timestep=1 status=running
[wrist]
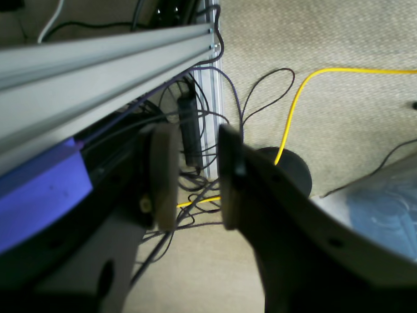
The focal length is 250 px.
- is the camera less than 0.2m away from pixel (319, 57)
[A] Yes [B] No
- [B] No
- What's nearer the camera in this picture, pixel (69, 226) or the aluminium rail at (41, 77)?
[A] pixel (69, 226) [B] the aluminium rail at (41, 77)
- [A] pixel (69, 226)
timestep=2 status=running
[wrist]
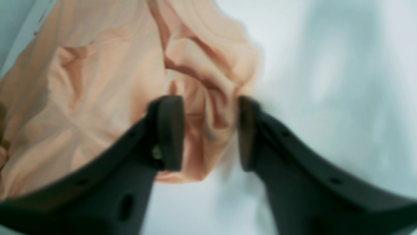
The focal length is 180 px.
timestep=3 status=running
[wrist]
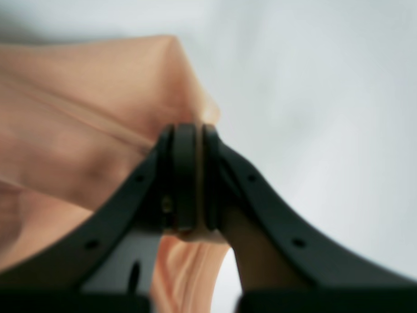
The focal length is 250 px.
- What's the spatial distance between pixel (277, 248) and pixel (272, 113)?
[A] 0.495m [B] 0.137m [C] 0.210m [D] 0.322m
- [C] 0.210m
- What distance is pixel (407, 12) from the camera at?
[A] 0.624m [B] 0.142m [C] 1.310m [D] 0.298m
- [D] 0.298m
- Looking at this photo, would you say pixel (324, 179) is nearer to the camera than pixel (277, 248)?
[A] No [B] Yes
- [A] No
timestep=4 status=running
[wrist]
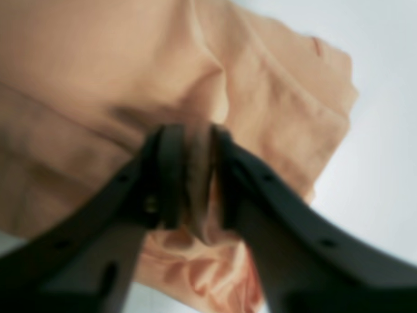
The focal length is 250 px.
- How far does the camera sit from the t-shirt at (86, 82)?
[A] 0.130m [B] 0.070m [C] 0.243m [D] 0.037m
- [A] 0.130m
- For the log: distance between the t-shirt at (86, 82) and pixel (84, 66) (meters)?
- 0.008m.
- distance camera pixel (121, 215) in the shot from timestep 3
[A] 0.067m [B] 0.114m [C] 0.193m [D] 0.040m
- [A] 0.067m
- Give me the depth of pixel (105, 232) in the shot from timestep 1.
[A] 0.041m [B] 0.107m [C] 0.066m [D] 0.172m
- [C] 0.066m
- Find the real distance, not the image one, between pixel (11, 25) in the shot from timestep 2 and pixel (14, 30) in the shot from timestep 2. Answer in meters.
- 0.013m.
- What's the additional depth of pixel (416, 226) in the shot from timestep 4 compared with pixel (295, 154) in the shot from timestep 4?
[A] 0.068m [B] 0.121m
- [A] 0.068m
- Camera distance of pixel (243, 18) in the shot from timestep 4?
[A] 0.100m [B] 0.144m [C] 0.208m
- [B] 0.144m
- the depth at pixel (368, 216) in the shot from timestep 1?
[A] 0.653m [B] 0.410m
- [A] 0.653m
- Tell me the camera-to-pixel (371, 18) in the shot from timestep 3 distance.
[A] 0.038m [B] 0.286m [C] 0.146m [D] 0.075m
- [B] 0.286m
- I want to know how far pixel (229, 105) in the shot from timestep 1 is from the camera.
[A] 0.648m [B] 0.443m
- [A] 0.648m
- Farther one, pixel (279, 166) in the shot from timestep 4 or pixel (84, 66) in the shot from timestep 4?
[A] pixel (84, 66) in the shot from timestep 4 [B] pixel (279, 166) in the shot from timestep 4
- [B] pixel (279, 166) in the shot from timestep 4
